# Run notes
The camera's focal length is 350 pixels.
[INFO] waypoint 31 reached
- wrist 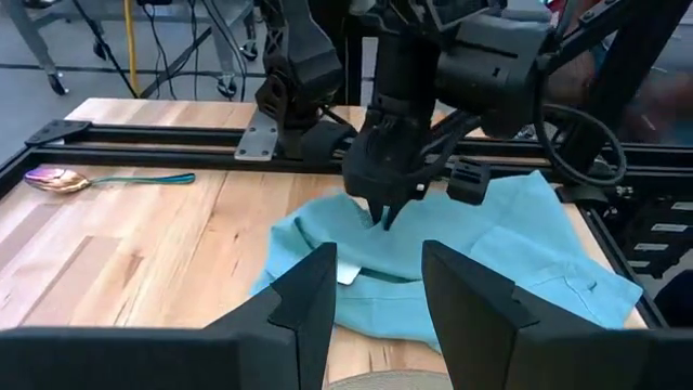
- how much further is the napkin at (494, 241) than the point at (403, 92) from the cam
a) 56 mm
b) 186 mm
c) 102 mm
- c)
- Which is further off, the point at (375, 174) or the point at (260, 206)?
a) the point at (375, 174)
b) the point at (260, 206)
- b)
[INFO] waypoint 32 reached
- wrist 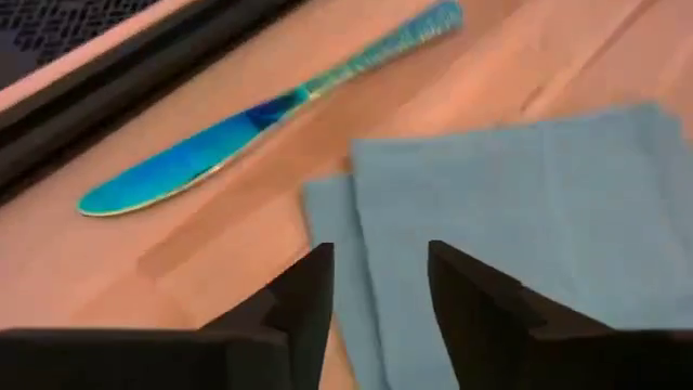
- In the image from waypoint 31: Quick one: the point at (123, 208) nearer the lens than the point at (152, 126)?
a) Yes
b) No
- a)
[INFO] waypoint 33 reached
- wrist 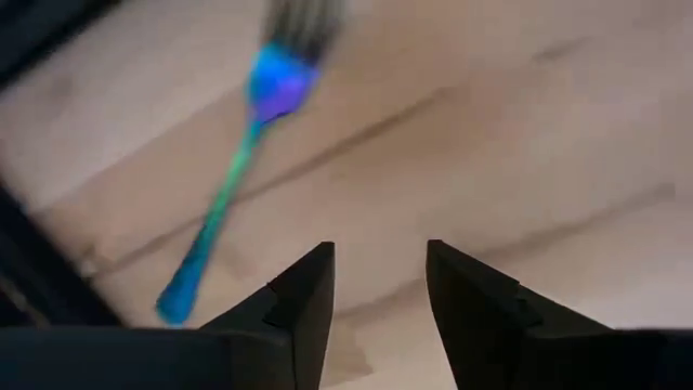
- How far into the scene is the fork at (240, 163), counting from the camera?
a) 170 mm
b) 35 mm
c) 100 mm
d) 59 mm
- a)
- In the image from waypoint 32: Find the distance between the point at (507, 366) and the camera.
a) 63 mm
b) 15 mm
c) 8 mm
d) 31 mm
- a)
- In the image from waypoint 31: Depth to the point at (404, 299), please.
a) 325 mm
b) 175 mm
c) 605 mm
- a)
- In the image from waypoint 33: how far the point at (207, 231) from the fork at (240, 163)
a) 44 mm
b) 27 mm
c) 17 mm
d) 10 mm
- a)
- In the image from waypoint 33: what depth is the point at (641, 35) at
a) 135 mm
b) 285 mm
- a)
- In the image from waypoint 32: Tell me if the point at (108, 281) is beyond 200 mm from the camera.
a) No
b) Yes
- a)
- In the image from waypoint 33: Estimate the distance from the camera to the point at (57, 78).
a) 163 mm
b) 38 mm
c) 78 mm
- a)
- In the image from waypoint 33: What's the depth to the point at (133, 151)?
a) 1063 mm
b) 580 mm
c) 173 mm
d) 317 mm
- c)
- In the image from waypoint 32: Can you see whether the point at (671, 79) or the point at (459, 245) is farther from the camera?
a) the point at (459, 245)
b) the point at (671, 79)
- b)
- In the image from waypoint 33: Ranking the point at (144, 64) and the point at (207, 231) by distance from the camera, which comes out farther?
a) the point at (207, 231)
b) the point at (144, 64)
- a)
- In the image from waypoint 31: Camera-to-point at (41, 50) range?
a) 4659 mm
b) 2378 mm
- b)
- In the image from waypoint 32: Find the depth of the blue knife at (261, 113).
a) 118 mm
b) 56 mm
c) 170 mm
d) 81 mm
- c)
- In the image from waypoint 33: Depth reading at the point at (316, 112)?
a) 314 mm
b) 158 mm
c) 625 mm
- b)
